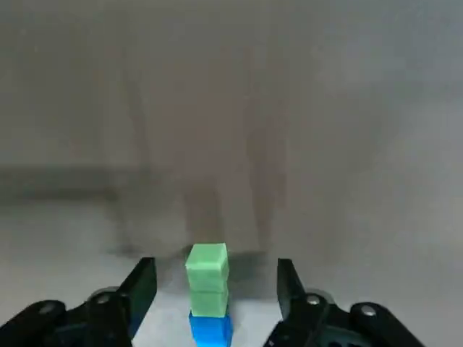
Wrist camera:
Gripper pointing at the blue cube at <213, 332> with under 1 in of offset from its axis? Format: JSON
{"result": false}
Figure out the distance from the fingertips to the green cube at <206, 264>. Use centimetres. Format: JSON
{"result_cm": 1.1}
